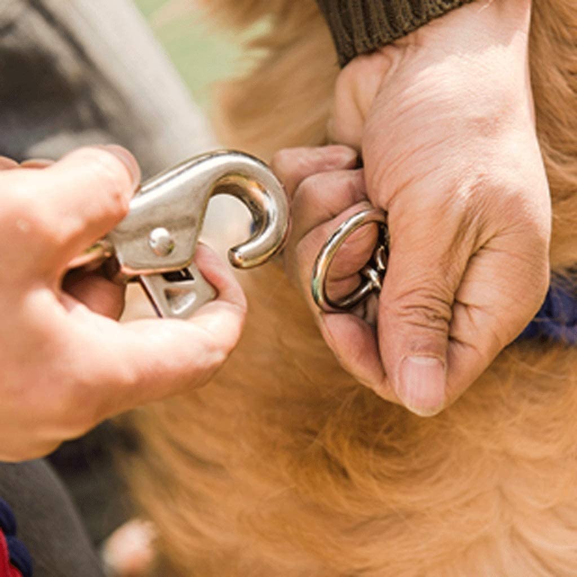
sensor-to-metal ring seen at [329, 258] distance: 0.373 metres
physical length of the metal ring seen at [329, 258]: 0.034 metres
